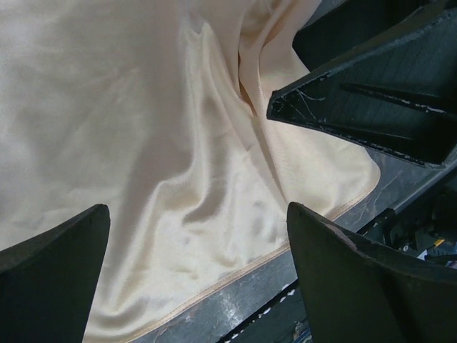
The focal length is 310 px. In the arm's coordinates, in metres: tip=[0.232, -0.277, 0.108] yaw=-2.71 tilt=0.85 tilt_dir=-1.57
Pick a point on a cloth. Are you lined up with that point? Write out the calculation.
Cloth: pixel (76, 103)
Spot straight below the gripper: (142, 182)
Gap right in the picture ≈ -0.045 m
Gap up in the picture ≈ 0.058 m
Picture right, in the arm's axes = (cos(yaw), sin(yaw)) = (cos(-2.71), sin(-2.71)) = (-0.908, -0.418)
Picture up, in the arm's axes = (-sin(yaw), cos(yaw)) = (0.418, -0.908)
Move = gap right · picture right + gap up · picture up = -0.045 · (-0.908, -0.418) + 0.058 · (0.418, -0.908) = (0.065, -0.034) m
Goal = tip + move = (0.232, -0.277) + (0.065, -0.034) = (0.297, -0.311) m
Length of the move = √(0.065² + (-0.034)²) = 0.073 m
Lined up (within 0.02 m)? 0.073 ≥ 0.02, so no
